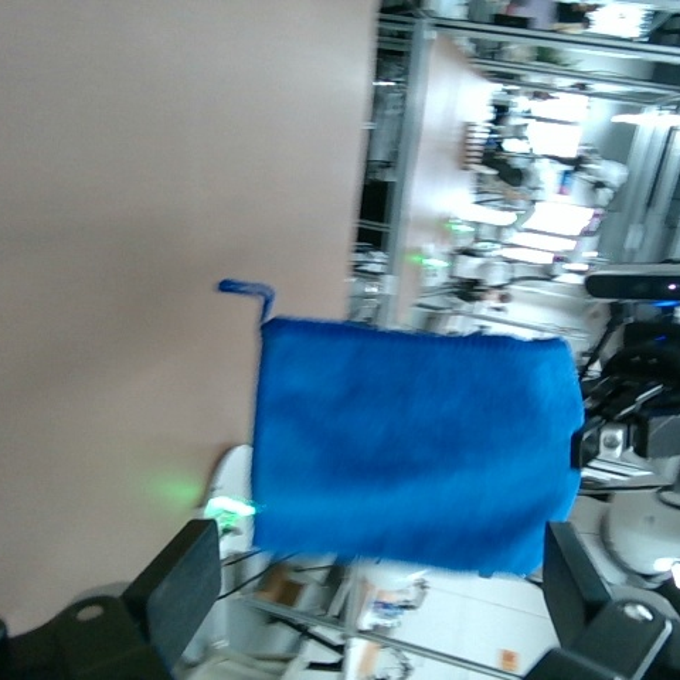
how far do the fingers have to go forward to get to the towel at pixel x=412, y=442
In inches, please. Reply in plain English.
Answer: Counting only the direction the gripper points, the towel at pixel x=412, y=442 is ahead of the jaw tips by 6.0 inches.
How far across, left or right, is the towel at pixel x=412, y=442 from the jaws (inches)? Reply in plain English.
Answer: The side-to-side move that centers the gripper on the towel at pixel x=412, y=442 is 0.3 inches right.
